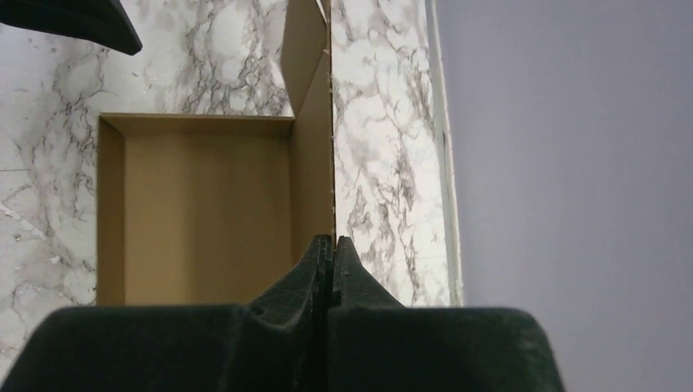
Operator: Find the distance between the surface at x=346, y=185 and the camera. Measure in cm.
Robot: Approximately 52.5 cm.
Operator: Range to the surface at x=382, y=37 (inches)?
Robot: Around 23.5 in.
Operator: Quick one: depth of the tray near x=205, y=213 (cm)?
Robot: Somewhere near 39.4 cm.
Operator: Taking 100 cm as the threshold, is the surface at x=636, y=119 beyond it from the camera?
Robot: no
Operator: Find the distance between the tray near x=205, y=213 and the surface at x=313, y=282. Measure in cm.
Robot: Looks like 33.7 cm.
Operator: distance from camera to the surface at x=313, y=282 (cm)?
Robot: It's about 9.3 cm away.
